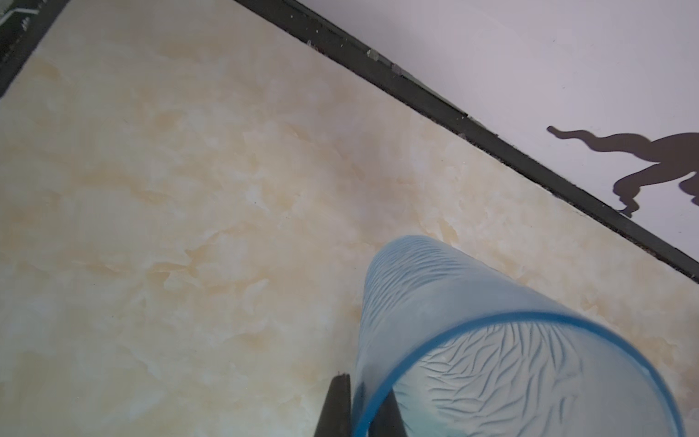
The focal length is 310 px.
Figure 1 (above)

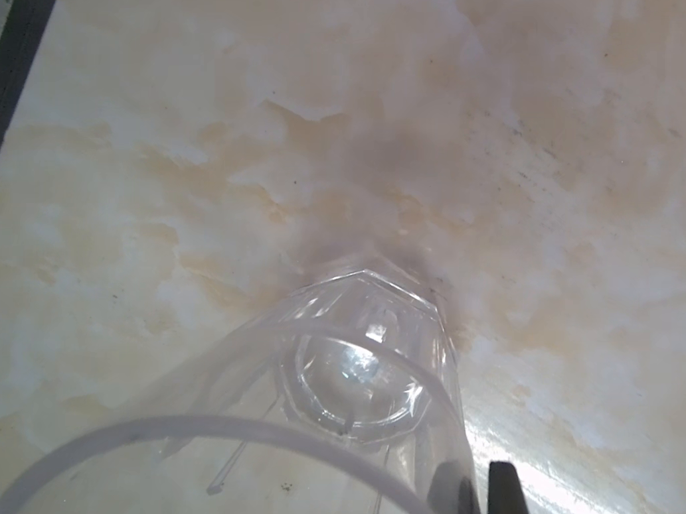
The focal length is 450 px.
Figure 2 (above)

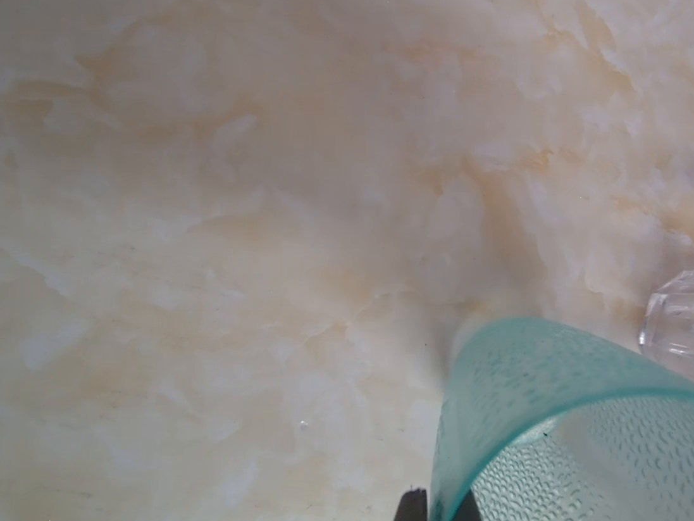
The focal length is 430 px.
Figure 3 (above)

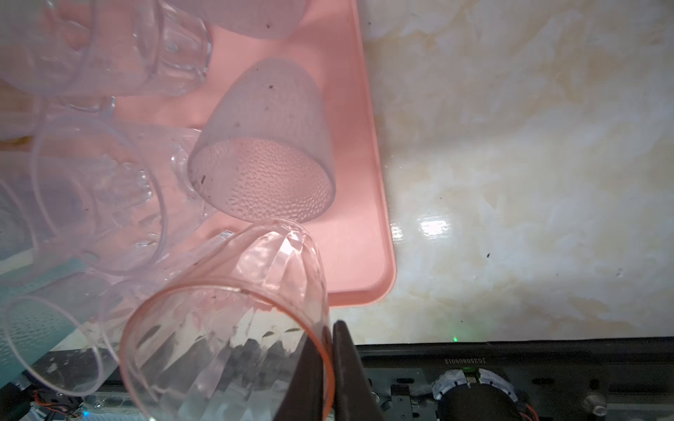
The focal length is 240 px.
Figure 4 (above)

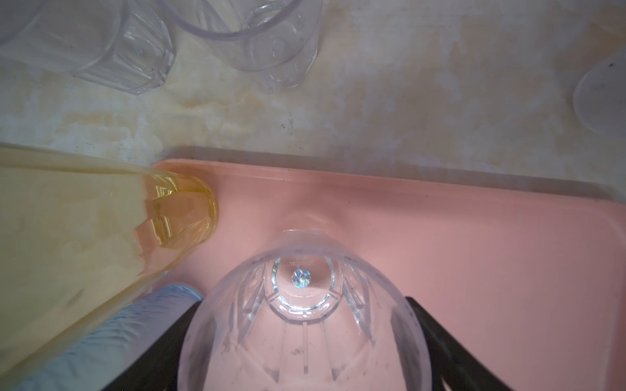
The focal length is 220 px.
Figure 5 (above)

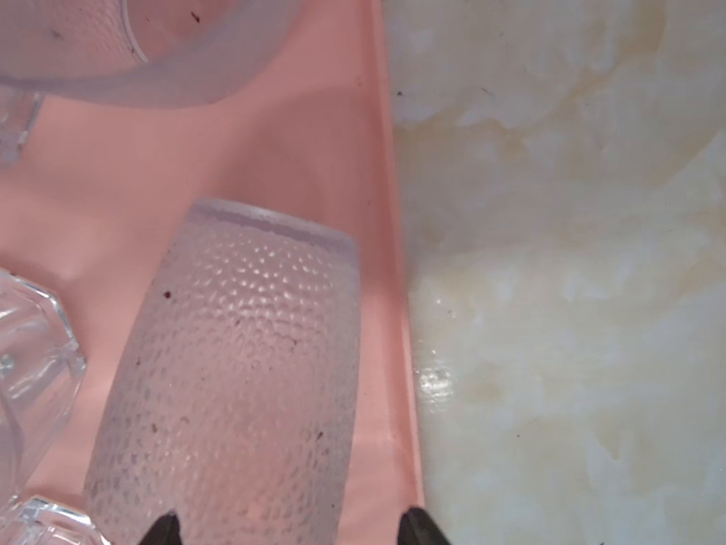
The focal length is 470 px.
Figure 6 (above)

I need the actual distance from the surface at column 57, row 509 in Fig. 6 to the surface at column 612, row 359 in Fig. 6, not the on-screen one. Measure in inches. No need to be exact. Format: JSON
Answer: {"result_in": 9}
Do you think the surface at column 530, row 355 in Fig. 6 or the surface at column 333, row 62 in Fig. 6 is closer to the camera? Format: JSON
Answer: {"result": "surface at column 333, row 62 in Fig. 6"}
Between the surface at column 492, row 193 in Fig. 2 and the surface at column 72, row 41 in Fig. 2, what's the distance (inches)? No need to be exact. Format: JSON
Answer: {"result_in": 6}
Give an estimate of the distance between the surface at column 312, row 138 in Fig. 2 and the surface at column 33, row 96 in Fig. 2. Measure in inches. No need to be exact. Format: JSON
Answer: {"result_in": 4}
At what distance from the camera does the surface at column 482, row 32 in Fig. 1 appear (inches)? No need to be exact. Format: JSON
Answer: {"result_in": 10}
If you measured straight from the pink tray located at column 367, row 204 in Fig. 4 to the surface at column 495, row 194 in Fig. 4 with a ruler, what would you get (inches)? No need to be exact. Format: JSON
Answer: {"result_in": 4}
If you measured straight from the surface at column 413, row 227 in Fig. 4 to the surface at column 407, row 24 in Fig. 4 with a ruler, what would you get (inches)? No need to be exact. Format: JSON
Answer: {"result_in": 5}
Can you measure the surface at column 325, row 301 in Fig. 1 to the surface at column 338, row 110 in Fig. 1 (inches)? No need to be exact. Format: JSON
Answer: {"result_in": 6}
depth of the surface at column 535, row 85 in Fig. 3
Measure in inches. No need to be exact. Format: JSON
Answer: {"result_in": 8}
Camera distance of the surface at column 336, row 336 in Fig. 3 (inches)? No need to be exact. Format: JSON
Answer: {"result_in": 7}
